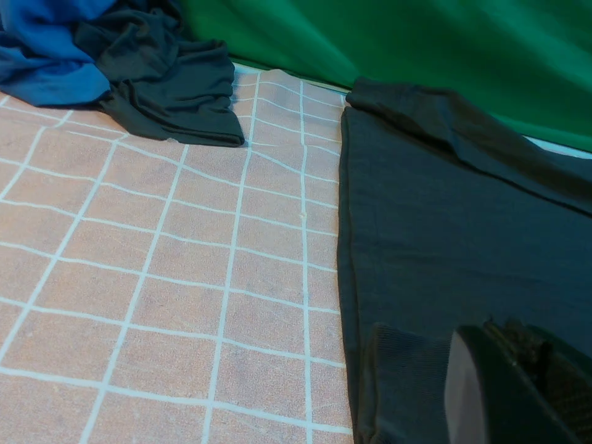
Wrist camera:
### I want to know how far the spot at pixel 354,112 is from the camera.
Maybe 56.8 centimetres.

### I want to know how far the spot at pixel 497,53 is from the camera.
Maybe 64.4 centimetres.

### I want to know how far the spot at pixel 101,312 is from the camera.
Maybe 28.3 centimetres.

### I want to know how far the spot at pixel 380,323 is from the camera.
Maybe 31.9 centimetres.

